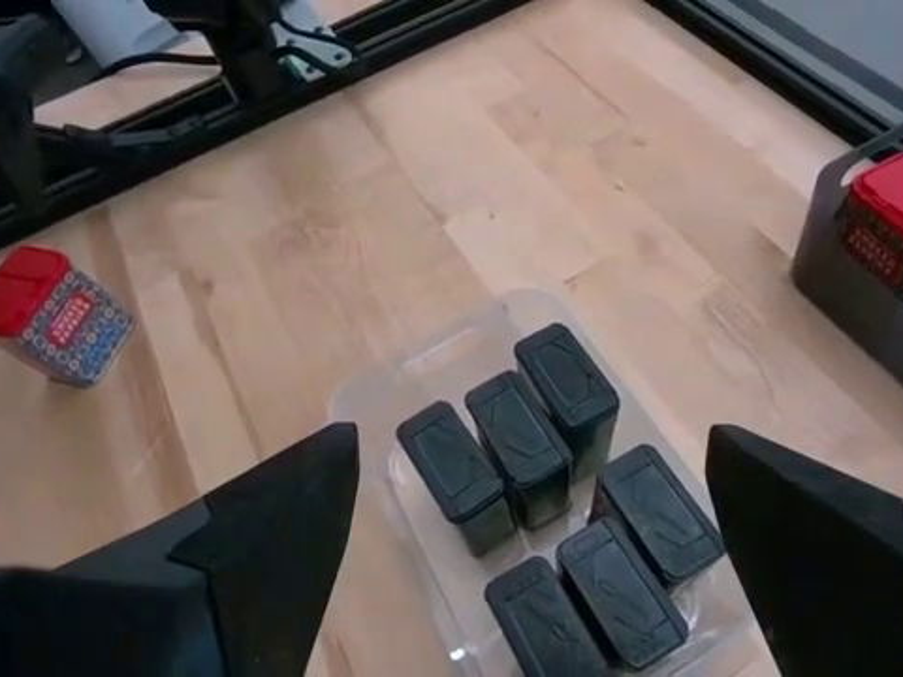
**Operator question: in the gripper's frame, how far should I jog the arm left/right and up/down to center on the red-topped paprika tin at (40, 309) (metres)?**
left: 0.291, then down: 0.061

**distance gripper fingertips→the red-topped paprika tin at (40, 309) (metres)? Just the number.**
0.403

